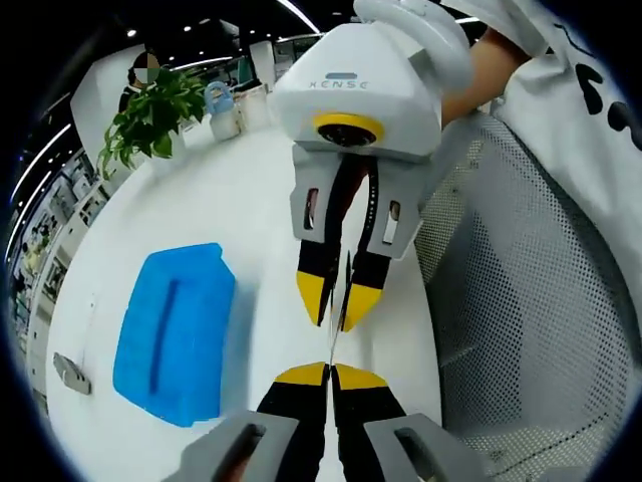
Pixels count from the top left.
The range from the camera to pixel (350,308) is 139 mm.
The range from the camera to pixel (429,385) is 141 mm.
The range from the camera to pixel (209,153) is 485 mm.
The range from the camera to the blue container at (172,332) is 181 mm.
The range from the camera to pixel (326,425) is 130 mm.
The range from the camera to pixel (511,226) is 134 mm.
